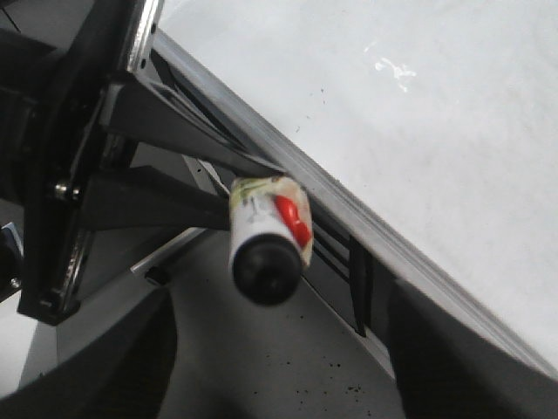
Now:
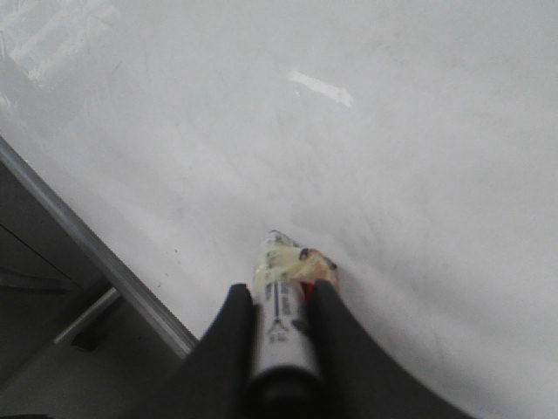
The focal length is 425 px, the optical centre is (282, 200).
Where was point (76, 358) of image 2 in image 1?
[147, 289]
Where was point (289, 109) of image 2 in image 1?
out of view
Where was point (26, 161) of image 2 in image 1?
[167, 32]
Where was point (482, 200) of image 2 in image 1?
out of view
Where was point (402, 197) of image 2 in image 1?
out of view
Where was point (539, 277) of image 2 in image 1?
out of view
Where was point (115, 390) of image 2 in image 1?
[180, 324]
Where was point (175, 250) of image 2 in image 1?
[321, 87]
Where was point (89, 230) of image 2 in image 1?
[225, 87]
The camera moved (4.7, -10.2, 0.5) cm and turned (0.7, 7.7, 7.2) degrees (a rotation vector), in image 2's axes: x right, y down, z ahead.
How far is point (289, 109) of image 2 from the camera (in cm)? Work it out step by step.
Same point in image 1: out of view, so can't triangulate
Estimated depth: about 21.1 cm
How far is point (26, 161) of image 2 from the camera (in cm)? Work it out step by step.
Same point in image 1: (167, 32)
Lens distortion: small
Without the rotation = (167, 32) rotated by (-0.7, -7.7, -7.2) degrees = (83, 50)
Disparity in y = 50 - 161 = -111 px
Pixels from centre = 50 - 200 = -150 px
Depth = (focal length * move down - pixels from centre * move ahead) / disparity = (425 * (-10.2) - (-150) * 0.5) / (-111) = (-4335 - (-75)) / (-111) = -4260 / (-111) = 38.4 cm
